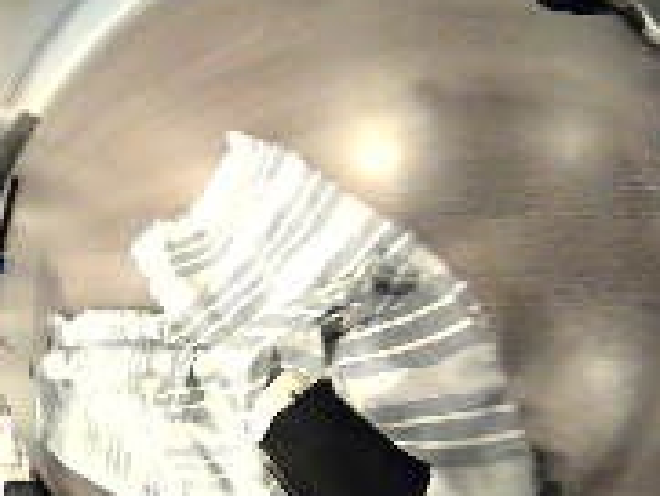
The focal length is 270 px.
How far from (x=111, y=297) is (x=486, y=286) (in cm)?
38.4

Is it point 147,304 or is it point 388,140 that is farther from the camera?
point 147,304

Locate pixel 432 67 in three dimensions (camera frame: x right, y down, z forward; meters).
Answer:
(0.089, -0.143, 0.202)

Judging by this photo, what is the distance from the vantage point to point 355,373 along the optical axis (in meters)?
0.154

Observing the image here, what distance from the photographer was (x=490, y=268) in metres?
0.167

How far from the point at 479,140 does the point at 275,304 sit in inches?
7.14

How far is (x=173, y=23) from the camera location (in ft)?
1.163

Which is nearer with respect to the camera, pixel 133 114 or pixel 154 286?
pixel 154 286

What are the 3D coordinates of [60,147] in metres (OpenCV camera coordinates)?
(-0.633, -0.271, 0.442)

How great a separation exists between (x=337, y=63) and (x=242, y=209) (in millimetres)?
158

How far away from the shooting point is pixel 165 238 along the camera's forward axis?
7.90 inches

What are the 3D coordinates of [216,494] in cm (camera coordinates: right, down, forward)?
(-6.9, 17.6, 13.9)

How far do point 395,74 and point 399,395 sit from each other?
9.02 inches

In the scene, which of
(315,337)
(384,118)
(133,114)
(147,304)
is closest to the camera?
(315,337)

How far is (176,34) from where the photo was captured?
1.107 feet

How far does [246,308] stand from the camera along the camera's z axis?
0.604ft

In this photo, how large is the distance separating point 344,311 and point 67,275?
18.75 inches

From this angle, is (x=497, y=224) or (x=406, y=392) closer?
(x=406, y=392)

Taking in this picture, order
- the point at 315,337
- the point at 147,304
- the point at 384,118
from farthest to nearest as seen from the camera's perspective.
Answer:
1. the point at 147,304
2. the point at 384,118
3. the point at 315,337

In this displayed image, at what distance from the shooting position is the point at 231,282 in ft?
0.639

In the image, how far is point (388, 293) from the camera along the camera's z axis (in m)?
0.145

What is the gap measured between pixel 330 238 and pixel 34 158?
1.047m

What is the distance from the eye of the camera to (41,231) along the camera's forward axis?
401mm
